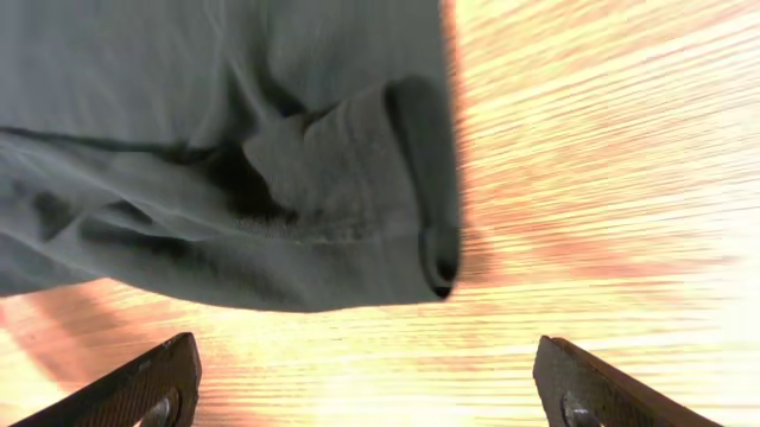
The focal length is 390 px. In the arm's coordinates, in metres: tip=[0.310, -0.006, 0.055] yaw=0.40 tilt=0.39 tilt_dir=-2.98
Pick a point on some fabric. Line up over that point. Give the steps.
Fabric: at (228, 167)
Going straight down, the gripper lands at: (438, 250)
Offset right in the picture ≈ -0.101 m
Offset up in the picture ≈ 0.024 m
Picture right, in the arm's axes = (cos(yaw), sin(yaw)) = (cos(0.40), sin(0.40)) = (0.921, 0.389)
Picture up, in the arm's axes = (-sin(yaw), cos(yaw)) = (-0.389, 0.921)
Move = offset right × picture right + offset up × picture up = -0.101 × (0.921, 0.389) + 0.024 × (-0.389, 0.921) = (-0.102, -0.017) m
New position = tip + move = (0.310, -0.006) + (-0.102, -0.017) = (0.208, -0.023) m
Distance to move = √((-0.102)² + (-0.017)²) = 0.103 m
Lined up already (within 0.02 m)? 0.103 ≥ 0.02, so no
